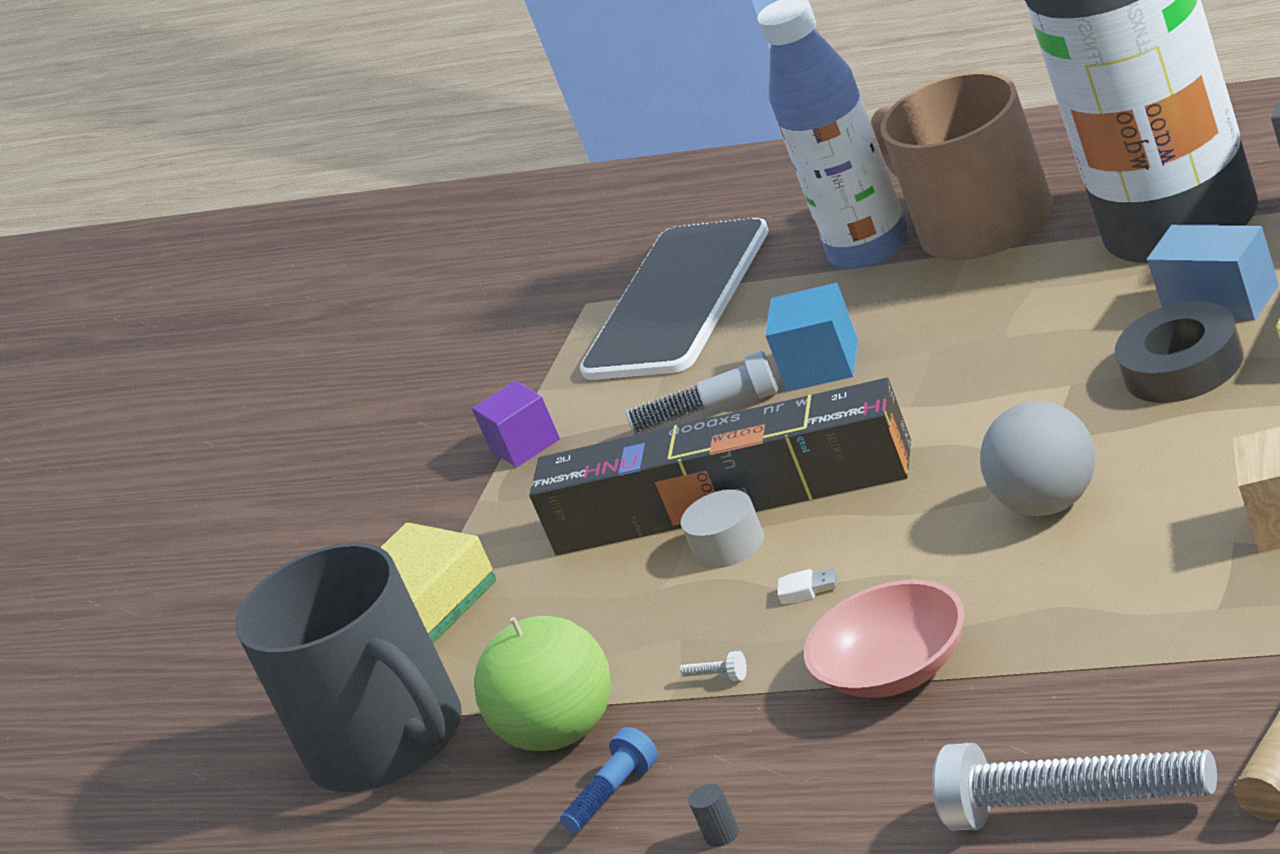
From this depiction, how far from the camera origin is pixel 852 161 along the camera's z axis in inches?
76.80

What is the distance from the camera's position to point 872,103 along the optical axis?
3.57 meters

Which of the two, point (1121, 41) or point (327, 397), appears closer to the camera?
point (1121, 41)

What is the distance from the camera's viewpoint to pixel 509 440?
1923 millimetres

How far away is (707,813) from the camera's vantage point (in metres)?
1.58

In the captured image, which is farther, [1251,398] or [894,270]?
[894,270]

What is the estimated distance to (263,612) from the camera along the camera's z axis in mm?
1743

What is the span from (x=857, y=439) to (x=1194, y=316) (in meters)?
0.19

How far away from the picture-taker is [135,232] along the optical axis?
2.37 m

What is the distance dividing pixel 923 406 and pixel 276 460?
16.34 inches

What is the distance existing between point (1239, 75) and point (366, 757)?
6.097 feet

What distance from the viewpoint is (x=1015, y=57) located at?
3544 millimetres

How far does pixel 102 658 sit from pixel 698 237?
0.44m

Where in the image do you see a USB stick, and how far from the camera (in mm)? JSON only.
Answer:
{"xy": [805, 585], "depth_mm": 1726}

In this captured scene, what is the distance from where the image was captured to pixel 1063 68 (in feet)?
6.00

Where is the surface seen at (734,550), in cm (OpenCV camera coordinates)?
(4.8, 6.3, 177.3)

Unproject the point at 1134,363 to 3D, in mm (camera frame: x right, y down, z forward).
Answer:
(253, -32, 1768)

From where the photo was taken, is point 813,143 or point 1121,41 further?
point 813,143
